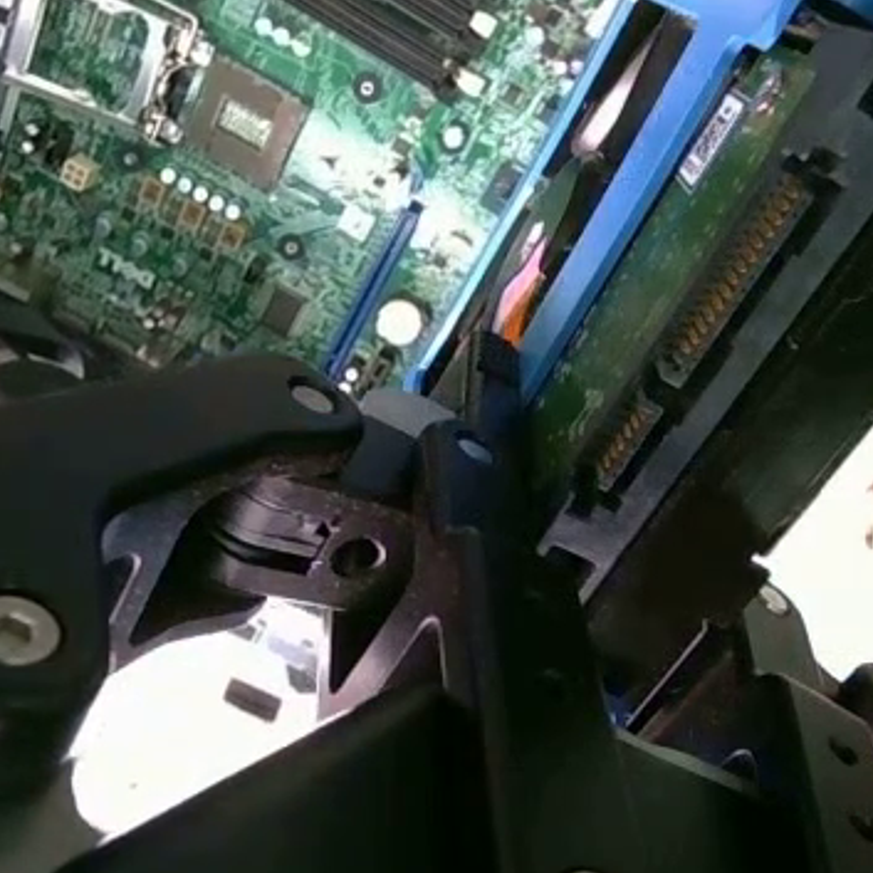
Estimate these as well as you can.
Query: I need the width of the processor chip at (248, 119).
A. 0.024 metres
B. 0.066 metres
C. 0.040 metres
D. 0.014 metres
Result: C.
